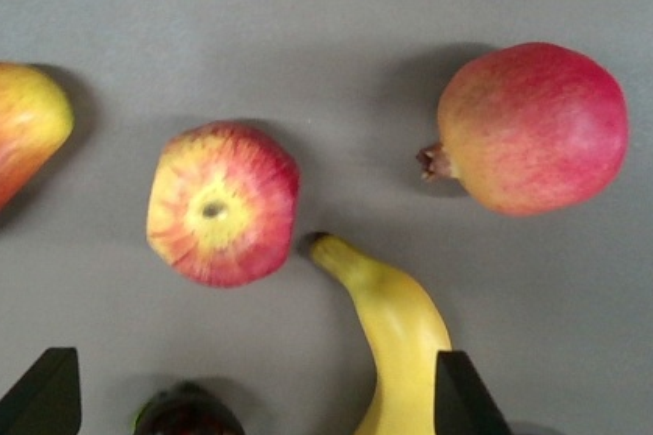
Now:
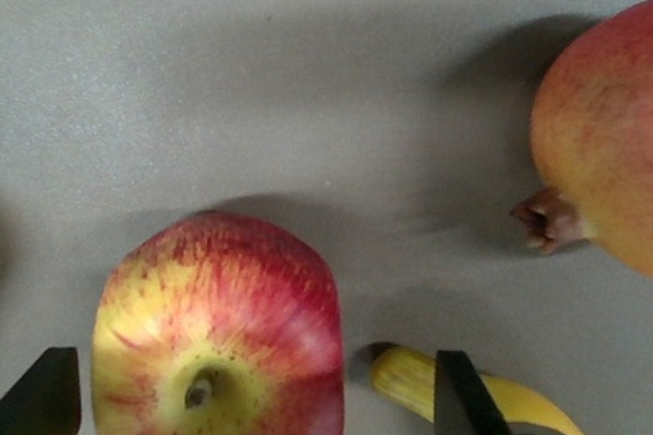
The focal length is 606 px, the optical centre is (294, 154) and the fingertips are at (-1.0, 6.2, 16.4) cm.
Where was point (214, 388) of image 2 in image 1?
[220, 211]
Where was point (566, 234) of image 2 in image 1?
[441, 171]
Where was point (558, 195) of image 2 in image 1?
[442, 147]
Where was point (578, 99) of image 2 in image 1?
[460, 91]
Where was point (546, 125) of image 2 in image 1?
[442, 104]
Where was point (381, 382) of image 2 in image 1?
[317, 254]
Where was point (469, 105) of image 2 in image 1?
[407, 88]
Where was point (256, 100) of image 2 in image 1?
[273, 58]
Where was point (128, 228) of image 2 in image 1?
[174, 124]
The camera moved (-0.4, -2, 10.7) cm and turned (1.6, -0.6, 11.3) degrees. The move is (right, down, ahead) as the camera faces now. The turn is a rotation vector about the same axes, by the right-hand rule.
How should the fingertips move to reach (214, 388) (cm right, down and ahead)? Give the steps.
In image 1: (220, 211)
Lens distortion: small
With the camera's turn undone = (220, 211) rotated by (-1.6, 0.6, -11.3) degrees = (240, 241)
Parallax in y = 241 - 388 = -147 px
Pixels from centre = 241 - 154 = 87 px
Depth = (focal length * move down - pixels from centre * move ahead) / parallax = (606 * (-2) - 87 * 10.7) / (-147) = (-1212 - 930.9) / (-147) = -2142.9 / (-147) = 14.6 cm
Right of the camera = (x - centre x) * depth / focal length = (214 - 294) * 14.6 / 606 = -1.9 cm
Down from the camera = (y - centre y) * depth / focal length = (388 - 154) * 14.6 / 606 = 5.6 cm
From the fingertips = (right, down, depth) - fingertips = (-1.9, 5.6, 14.6) - (-1.0, 6.2, 16.4) = (-0.9, -0.6, -1.8) cm
Between the fingers? yes
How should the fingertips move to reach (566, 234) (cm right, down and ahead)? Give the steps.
In image 1: (441, 171)
Lens distortion: small
With the camera's turn undone = (441, 171) rotated by (-1.6, 0.6, -11.3) degrees = (450, 158)
Parallax in x = 450 - 566 = -116 px
Pixels from centre = 450 - 294 = 156 px
Depth = (focal length * move right - pixels from centre * move ahead) / parallax = (606 * (-0.4) - 156 * 10.7) / (-116) = (-242.4 - 1669.2) / (-116) = -1911.6 / (-116) = 16.5 cm
Right of the camera = (x - centre x) * depth / focal length = (566 - 294) * 16.5 / 606 = 7.4 cm
Down from the camera = (y - centre y) * depth / focal length = (234 - 154) * 16.5 / 606 = 2.2 cm
From the fingertips = (right, down, depth) - fingertips = (7.4, 2.2, 16.5) - (-1.0, 6.2, 16.4) = (8.4, -4.0, 0.1) cm
Between the fingers? no
